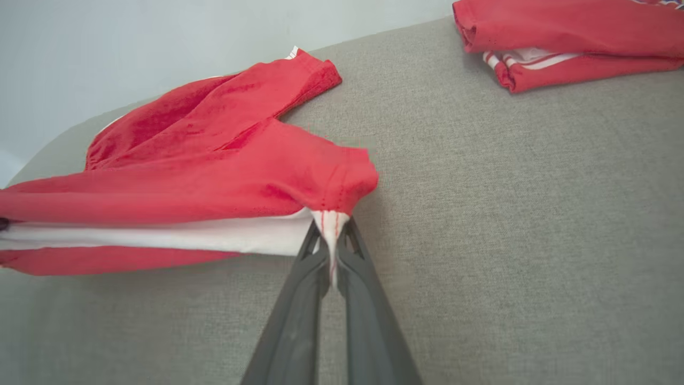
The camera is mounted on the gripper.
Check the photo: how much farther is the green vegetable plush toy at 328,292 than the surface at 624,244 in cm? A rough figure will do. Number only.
Not in frame.
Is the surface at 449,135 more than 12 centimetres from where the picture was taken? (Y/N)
Y.
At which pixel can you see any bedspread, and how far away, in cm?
Not in this picture.
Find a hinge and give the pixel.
Not in view.
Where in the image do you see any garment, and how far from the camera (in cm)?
300,80, 29 centimetres
